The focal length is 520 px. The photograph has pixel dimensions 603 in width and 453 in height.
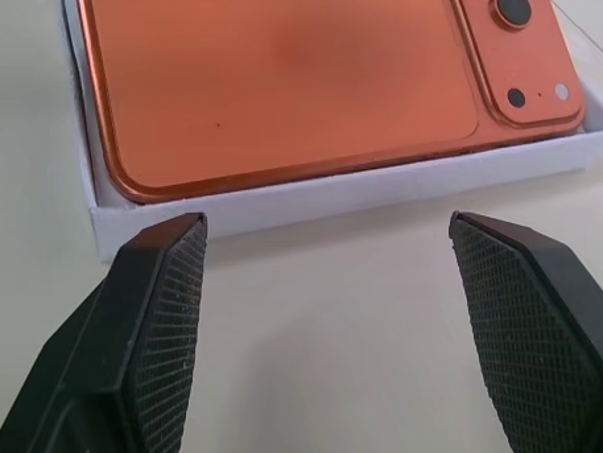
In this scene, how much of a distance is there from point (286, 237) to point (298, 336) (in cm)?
3.1

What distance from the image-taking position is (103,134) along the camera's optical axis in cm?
13.0

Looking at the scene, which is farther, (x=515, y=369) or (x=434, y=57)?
(x=434, y=57)

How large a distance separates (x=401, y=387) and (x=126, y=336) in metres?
0.08

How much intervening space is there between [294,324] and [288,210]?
0.109ft

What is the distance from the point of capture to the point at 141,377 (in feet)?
0.20

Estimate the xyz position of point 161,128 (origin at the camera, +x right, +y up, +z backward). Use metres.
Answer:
(-0.036, 0.025, -0.133)

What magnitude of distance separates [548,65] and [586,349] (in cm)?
15.3

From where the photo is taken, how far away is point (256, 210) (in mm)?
142

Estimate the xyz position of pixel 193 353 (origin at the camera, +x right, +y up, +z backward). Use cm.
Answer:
(-1.8, -2.1, -8.9)

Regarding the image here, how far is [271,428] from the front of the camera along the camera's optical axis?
0.11 m

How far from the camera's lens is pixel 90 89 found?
0.14 metres

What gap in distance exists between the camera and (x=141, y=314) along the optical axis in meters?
0.07

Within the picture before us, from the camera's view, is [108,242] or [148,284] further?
[108,242]

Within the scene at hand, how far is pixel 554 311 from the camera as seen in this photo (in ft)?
0.22

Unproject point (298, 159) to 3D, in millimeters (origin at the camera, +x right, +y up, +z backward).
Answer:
(-1, 19, -142)

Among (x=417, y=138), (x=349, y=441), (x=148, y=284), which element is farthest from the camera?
(x=417, y=138)

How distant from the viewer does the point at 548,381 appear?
69 millimetres

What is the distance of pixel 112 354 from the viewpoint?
6.1 centimetres

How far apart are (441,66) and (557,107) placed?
0.150 ft

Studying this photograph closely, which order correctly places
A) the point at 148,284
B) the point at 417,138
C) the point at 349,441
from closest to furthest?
the point at 148,284 < the point at 349,441 < the point at 417,138

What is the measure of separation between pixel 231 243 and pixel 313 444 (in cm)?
5.6

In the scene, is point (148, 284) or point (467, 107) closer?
point (148, 284)
